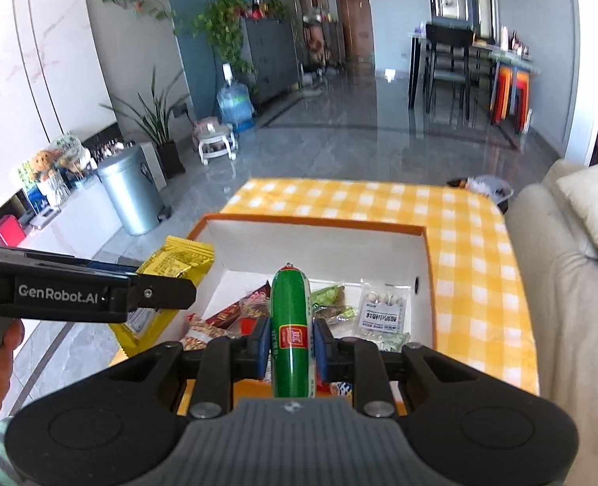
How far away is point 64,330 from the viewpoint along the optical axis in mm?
865

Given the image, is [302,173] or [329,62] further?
[329,62]

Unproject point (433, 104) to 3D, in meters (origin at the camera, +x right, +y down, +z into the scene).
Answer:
(1.311, -1.357, 2.448)

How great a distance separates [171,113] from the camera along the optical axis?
1.88 meters

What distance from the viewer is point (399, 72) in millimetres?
3698

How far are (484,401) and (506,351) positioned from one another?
338 mm

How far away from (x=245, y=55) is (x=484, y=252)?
2495 mm

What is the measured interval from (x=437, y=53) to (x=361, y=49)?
2.75 metres

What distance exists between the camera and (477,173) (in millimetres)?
1428

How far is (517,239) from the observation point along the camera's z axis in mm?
610

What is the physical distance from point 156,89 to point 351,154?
1.38 meters

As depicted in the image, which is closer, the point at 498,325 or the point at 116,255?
the point at 498,325

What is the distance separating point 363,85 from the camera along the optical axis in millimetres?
3218

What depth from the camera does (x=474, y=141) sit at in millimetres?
1761

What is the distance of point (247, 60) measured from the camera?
2.17 metres

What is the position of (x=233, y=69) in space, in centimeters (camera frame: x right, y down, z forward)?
(-53.6, -145.8, 212.0)

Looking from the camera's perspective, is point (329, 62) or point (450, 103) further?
point (329, 62)

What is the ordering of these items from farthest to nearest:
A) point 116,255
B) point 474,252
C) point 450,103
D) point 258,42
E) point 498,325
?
point 450,103 → point 258,42 → point 116,255 → point 474,252 → point 498,325

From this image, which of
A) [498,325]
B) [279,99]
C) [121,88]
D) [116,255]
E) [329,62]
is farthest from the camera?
[329,62]

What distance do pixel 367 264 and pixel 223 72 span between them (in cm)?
244.3

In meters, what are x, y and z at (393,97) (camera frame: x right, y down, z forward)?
(0.978, -1.500, 2.673)

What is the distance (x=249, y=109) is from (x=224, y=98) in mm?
225

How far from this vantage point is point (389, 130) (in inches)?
76.98
